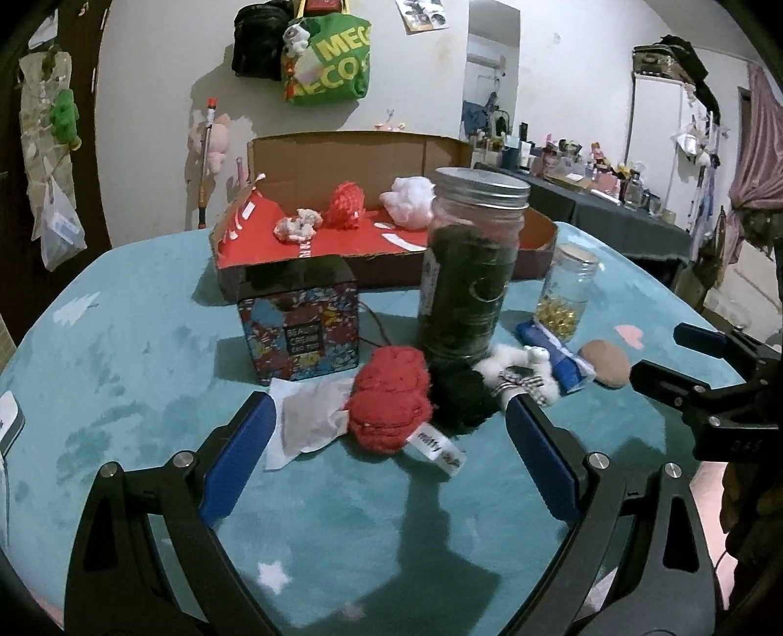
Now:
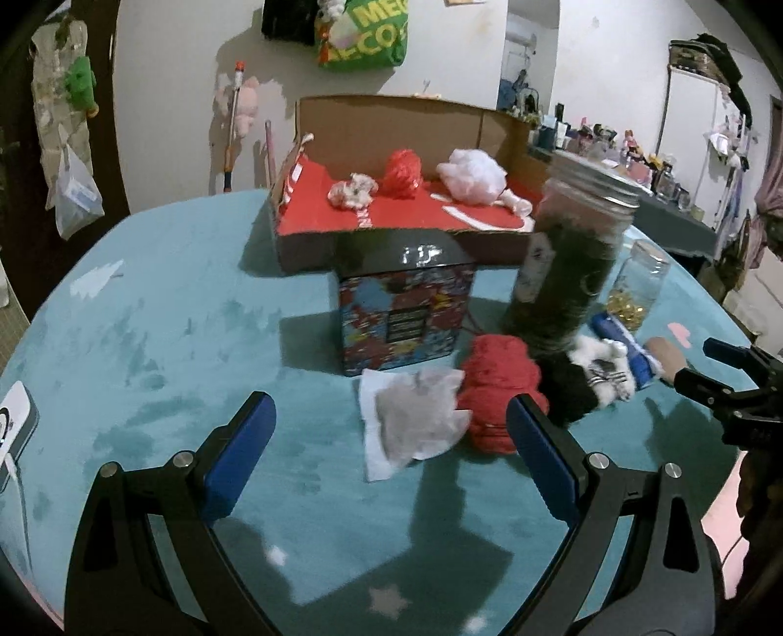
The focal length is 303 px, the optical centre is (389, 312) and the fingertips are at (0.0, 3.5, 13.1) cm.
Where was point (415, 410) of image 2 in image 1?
[303, 411]
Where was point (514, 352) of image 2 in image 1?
[402, 360]
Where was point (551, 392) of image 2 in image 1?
[441, 396]
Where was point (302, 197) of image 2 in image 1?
[250, 233]
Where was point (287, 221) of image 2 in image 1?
[227, 256]
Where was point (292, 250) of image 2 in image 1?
[230, 281]
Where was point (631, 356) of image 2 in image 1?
[555, 360]
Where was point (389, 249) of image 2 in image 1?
[285, 273]
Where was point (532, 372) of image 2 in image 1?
[419, 377]
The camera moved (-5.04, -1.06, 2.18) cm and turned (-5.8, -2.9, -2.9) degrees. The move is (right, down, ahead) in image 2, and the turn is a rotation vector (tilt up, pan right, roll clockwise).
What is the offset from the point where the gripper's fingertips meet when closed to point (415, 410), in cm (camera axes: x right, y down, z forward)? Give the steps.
Match in image 1: (303, 411)
Lens distortion: small
With the camera's turn undone = (303, 411) rotated by (5.8, 2.9, 2.9) degrees = (317, 373)
Parallax in x = 317 - 415 = -98 px
Pixels from centre = 317 - 389 = -72 px
Depth = (focal length * move right - pixels from centre * move ahead) / parallax = (303 * (-5.04) - (-72) * 2.18) / (-98) = (-1527.12 - (-156.96)) / (-98) = -1370.16 / (-98) = 14.0 cm
Right of the camera ≈ 1.3 cm
Down from the camera ≈ 4.7 cm
From the fingertips = (right, down, depth) - fingertips = (1.3, 4.7, 14.0) - (0.0, 3.5, 13.1) = (1.3, 1.2, 0.9) cm
Between the fingers? maybe
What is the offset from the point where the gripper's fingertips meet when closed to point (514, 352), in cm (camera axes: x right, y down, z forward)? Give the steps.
Match in image 1: (402, 360)
Lens distortion: too large to triangulate
Estimated depth ≈ 15.0 cm
Right of the camera ≈ 6.6 cm
Down from the camera ≈ 2.1 cm
From the fingertips = (right, down, depth) - fingertips = (6.6, 2.1, 15.0) - (0.0, 3.5, 13.1) = (6.6, -1.4, 1.9) cm
Between the fingers? no
